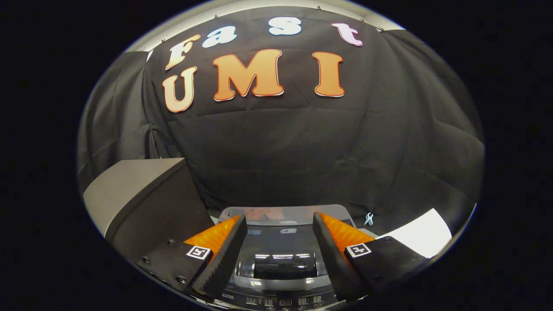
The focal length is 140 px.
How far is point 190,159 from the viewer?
0.91 metres

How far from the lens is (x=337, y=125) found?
0.68 m

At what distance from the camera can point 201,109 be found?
0.68 meters

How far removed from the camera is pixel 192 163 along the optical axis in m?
0.92

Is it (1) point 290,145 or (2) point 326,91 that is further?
(1) point 290,145

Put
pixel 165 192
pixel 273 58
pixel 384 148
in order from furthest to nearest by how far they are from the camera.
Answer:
pixel 384 148 → pixel 273 58 → pixel 165 192

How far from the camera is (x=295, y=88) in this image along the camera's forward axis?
2.001 ft

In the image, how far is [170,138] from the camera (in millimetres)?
832

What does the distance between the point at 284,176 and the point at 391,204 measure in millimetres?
914

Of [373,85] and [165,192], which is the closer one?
[165,192]

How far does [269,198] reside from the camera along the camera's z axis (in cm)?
96.4

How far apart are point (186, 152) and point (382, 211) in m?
1.66

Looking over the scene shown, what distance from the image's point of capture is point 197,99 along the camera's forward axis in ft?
2.15

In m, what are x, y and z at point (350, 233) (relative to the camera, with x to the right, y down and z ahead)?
(0.058, 0.068, 0.093)

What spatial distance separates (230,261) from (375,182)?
40.64 inches

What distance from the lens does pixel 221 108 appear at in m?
0.68

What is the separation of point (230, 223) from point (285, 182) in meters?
0.77

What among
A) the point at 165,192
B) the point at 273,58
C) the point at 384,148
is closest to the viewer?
the point at 165,192

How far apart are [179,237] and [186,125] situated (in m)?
0.79

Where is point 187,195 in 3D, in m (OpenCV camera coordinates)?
(-0.228, 0.096, 0.287)

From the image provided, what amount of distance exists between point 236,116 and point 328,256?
76.1cm

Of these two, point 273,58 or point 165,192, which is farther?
point 273,58

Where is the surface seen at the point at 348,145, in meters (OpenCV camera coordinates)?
(0.385, -0.106, 0.735)
